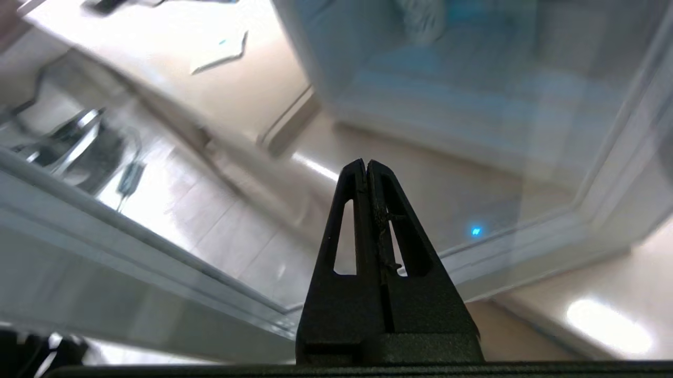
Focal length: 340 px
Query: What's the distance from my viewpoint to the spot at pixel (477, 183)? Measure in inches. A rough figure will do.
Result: 15
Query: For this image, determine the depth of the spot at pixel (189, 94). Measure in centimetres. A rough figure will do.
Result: 72
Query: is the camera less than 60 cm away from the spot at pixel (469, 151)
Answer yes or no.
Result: yes
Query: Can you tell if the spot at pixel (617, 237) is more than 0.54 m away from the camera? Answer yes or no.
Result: no
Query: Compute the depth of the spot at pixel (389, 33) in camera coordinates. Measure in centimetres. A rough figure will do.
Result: 47
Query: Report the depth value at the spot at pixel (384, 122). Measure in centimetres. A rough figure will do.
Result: 43
